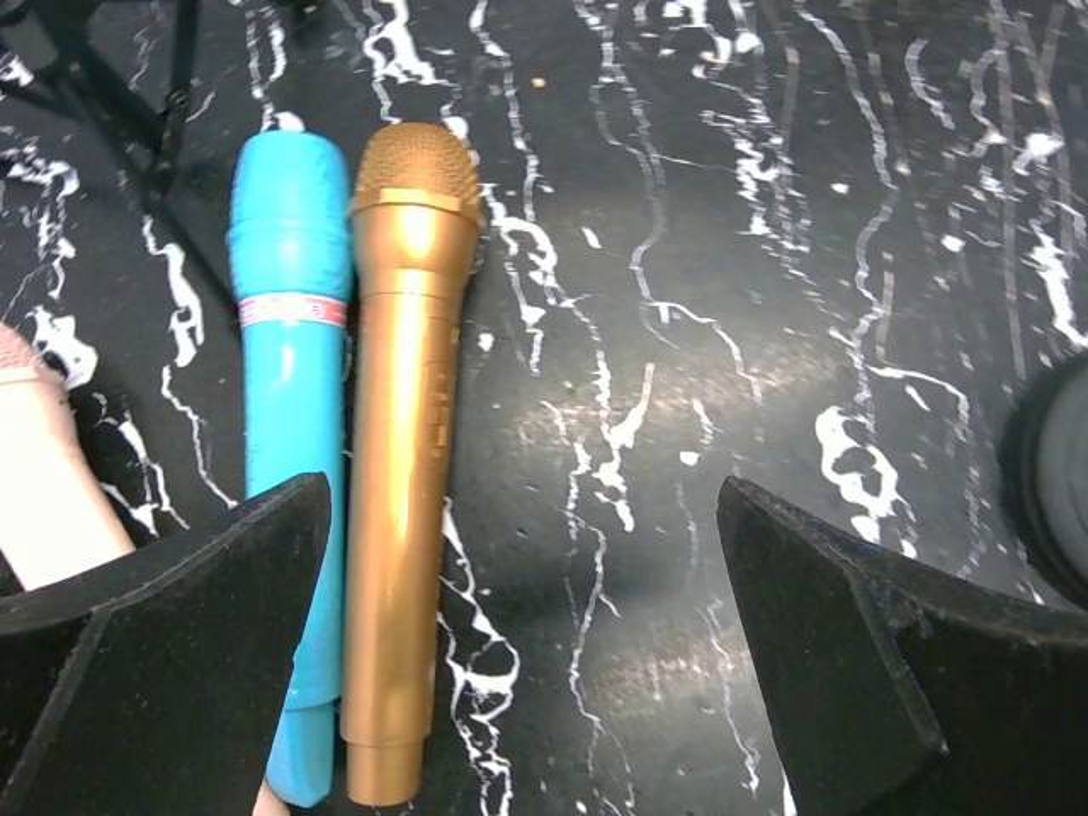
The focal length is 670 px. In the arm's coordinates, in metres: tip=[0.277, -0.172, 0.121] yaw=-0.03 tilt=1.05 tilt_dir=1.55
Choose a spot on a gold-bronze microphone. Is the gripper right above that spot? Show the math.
Gold-bronze microphone: at (417, 187)
Going straight down, the gripper lands at: (530, 509)
Error right in the picture ≈ -0.039 m
Error up in the picture ≈ 0.107 m
Picture right, in the arm's axes = (cos(yaw), sin(yaw)) = (cos(-0.03), sin(-0.03)) = (1.000, -0.030)
Picture up, in the arm's axes = (-sin(yaw), cos(yaw)) = (0.030, 1.000)
Move = error right × picture right + error up × picture up = -0.039 × (1.000, -0.030) + 0.107 × (0.030, 1.000) = (-0.036, 0.108) m
Goal = tip + move = (0.277, -0.172) + (-0.036, 0.108) = (0.241, -0.064) m
Length of the move = √((-0.036)² + 0.108²) = 0.114 m
Lined up (within 0.02 m)? 0.114 ≥ 0.02, so no
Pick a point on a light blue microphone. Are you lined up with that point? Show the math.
Light blue microphone: at (289, 233)
Going straight down, the gripper lands at: (530, 509)
Error right in the picture ≈ -0.084 m
Error up in the picture ≈ 0.093 m
Picture right, in the arm's axes = (cos(yaw), sin(yaw)) = (cos(-0.03), sin(-0.03)) = (1.000, -0.030)
Picture up, in the arm's axes = (-sin(yaw), cos(yaw)) = (0.030, 1.000)
Move = error right × picture right + error up × picture up = -0.084 × (1.000, -0.030) + 0.093 × (0.030, 1.000) = (-0.081, 0.096) m
Goal = tip + move = (0.277, -0.172) + (-0.081, 0.096) = (0.196, -0.076) m
Length of the move = √((-0.081)² + 0.096²) = 0.126 m
Lined up (within 0.02 m)? 0.126 ≥ 0.02, so no
